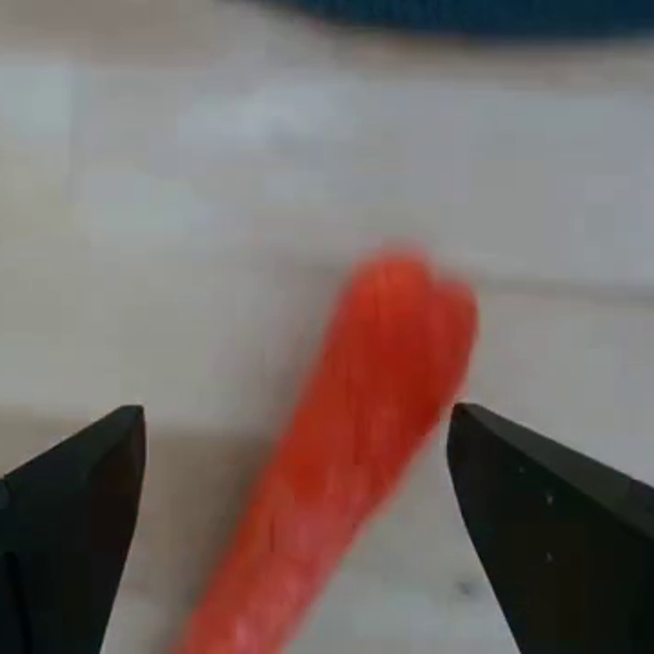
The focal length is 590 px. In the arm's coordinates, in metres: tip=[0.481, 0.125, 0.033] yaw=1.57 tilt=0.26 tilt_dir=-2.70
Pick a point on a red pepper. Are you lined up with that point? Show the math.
Red pepper: pixel (367, 436)
Where the gripper would land: (304, 391)
Gap right in the picture: about 0.014 m
Gap up in the picture: about -0.009 m
Picture right, in the arm's axes = (cos(yaw), sin(yaw)) = (cos(1.57), sin(1.57)) = (0.001, 1.000)
Picture up, in the arm's axes = (-sin(yaw), cos(yaw)) = (-1.000, 0.001)
Move = gap right * picture right + gap up * picture up = 0.014 * (0.001, 1.000) + (-0.009) * (-1.000, 0.001) = (0.009, 0.014) m
New position = tip + move = (0.481, 0.125) + (0.009, 0.014) = (0.490, 0.139) m
Length of the move = sqrt(0.009^2 + 0.014^2) = 0.017 m
Lined up (within 0.02 m)? 0.017 < 0.02, so yes
